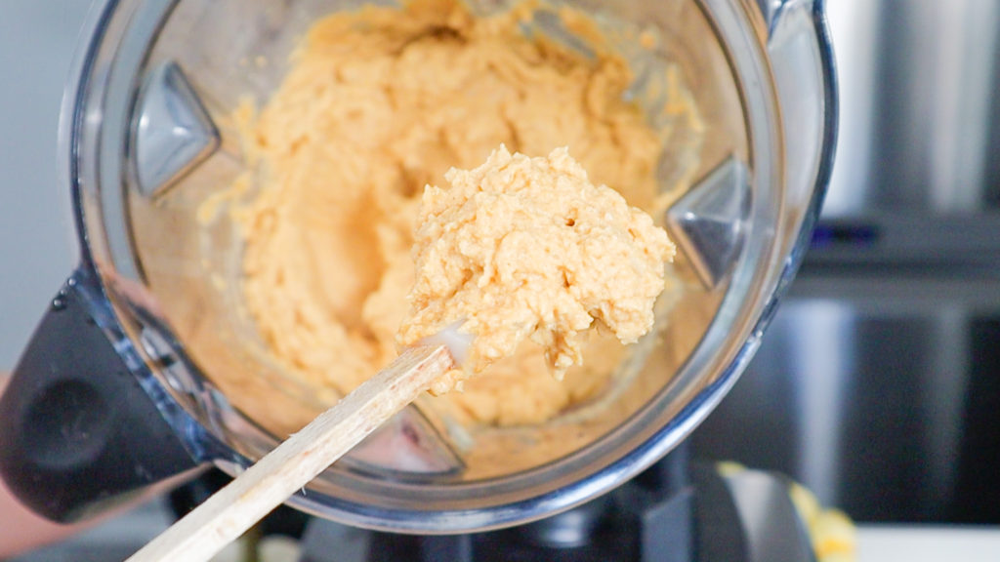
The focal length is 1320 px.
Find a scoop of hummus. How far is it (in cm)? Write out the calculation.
Position in the image: (532, 262)
Endpoints: (416, 266), (674, 252)
Size in pixels = sqrt((674 - 416)^2 + (266 - 252)^2) = 258 px
Actual size: about 6.0 cm
Depth = focal length * actual size / size in pixels = 1320 * 6.0 / 258 = 30.7 cm
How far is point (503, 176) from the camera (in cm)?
31.2
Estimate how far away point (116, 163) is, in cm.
34.0
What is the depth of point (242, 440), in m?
0.33
